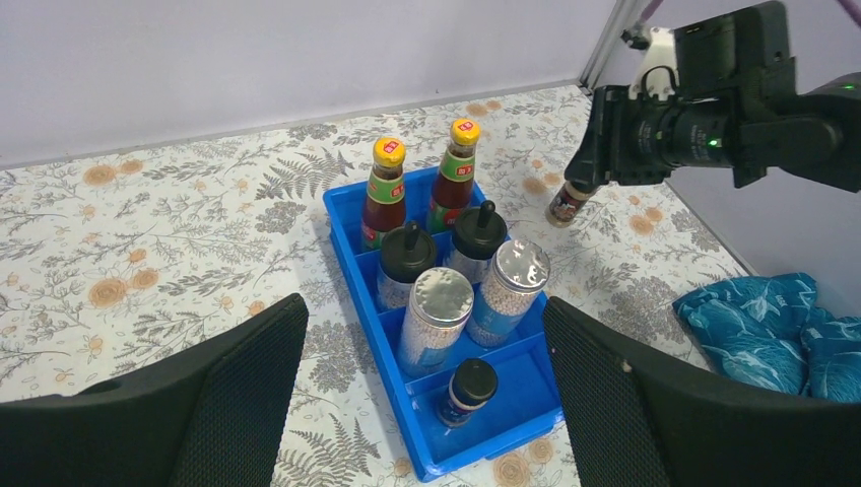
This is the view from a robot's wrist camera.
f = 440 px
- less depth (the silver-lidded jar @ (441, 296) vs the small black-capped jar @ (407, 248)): The silver-lidded jar
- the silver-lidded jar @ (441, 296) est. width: 53 millimeters
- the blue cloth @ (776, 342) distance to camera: 541 millimeters
